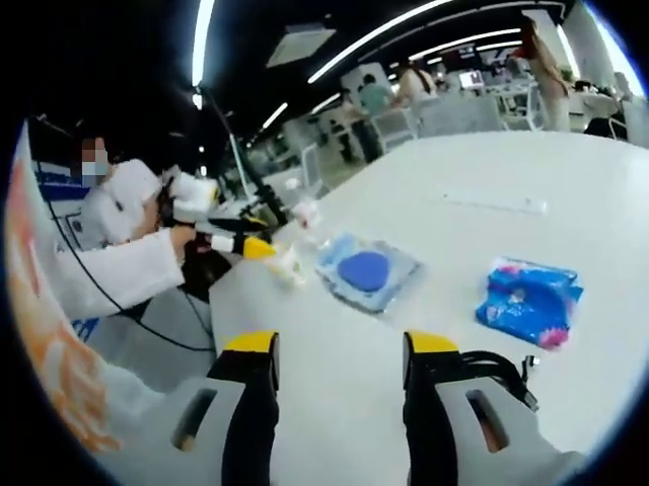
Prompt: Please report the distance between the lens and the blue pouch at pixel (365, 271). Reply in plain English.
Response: The camera is separated from the blue pouch at pixel (365, 271) by 0.357 meters.

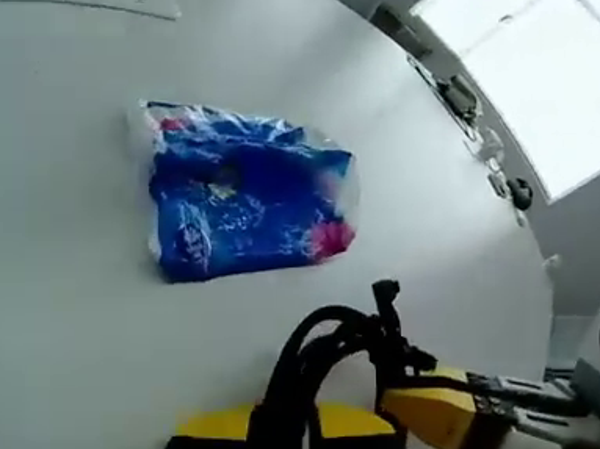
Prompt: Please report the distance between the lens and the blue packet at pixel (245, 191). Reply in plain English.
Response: The camera is separated from the blue packet at pixel (245, 191) by 0.178 meters.

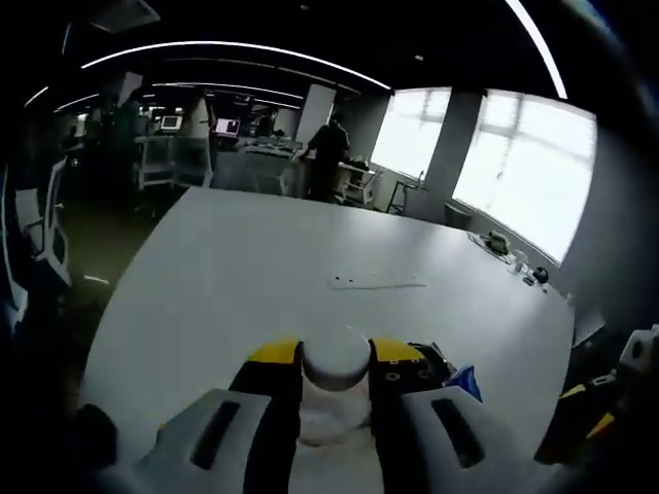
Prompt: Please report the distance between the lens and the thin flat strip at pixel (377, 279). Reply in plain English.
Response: The camera is separated from the thin flat strip at pixel (377, 279) by 0.544 meters.

